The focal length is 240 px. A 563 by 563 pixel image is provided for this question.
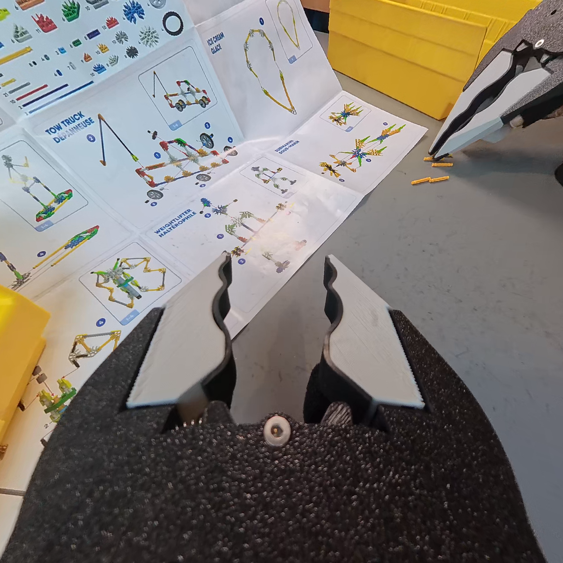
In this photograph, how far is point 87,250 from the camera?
0.700ft

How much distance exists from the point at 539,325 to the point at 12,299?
0.356 metres

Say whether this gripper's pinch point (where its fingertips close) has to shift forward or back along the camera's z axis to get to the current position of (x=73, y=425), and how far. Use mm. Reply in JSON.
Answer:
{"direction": "back", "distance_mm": 96}

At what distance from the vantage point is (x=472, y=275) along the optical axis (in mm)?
210

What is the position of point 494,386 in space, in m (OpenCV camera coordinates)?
(0.145, 0.071, 0.161)

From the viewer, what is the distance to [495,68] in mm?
248

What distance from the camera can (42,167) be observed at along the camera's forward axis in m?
0.219

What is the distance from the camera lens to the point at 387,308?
9.4cm

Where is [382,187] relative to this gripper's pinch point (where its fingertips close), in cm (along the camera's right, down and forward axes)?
(11.6, -9.4, 12.0)

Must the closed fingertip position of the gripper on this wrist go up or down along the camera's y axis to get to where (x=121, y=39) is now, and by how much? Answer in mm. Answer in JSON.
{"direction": "up", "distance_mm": 201}

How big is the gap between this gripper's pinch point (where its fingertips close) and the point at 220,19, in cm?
29.6

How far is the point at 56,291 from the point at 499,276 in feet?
1.234

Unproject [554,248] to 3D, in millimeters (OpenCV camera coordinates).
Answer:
(263, -32, 227)

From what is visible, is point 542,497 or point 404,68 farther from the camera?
point 404,68

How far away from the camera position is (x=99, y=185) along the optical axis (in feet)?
0.795

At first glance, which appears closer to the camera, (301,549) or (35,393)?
(301,549)

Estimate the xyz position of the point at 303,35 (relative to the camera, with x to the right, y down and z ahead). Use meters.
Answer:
(0.031, -0.340, 0.326)

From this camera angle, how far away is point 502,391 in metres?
0.159

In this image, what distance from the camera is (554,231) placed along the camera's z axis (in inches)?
9.43

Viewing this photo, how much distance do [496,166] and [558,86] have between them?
0.096 m

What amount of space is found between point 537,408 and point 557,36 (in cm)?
31.5

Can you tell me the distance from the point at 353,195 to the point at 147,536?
28.4cm

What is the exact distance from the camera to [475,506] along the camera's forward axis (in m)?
0.044

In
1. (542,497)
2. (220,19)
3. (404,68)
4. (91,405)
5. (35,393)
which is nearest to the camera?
(91,405)

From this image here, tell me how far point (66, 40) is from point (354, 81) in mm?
425

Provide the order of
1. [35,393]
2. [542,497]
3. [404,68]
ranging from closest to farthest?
[542,497]
[35,393]
[404,68]

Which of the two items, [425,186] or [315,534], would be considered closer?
[315,534]
